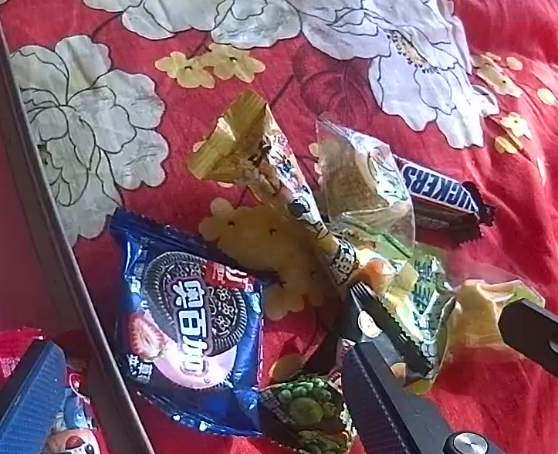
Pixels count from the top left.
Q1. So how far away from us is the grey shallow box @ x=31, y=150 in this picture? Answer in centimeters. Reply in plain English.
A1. The grey shallow box @ x=31, y=150 lies at roughly 15.6 centimeters from the camera.

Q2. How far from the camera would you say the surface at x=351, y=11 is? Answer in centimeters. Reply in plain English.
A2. The distance between the lens and the surface at x=351, y=11 is 25.5 centimeters.

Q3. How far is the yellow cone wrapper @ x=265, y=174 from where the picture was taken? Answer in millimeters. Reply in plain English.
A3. The yellow cone wrapper @ x=265, y=174 sits 173 millimeters from the camera.

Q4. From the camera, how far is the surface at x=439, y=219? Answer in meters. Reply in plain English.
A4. The camera is separated from the surface at x=439, y=219 by 0.230 meters.

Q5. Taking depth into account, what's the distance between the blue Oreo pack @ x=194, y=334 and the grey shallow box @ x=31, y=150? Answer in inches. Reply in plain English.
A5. From the blue Oreo pack @ x=194, y=334 to the grey shallow box @ x=31, y=150 it is 3.5 inches.

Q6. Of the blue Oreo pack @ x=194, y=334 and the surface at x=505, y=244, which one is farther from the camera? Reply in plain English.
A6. When the surface at x=505, y=244 and the blue Oreo pack @ x=194, y=334 are compared by camera distance, the farther is the surface at x=505, y=244.

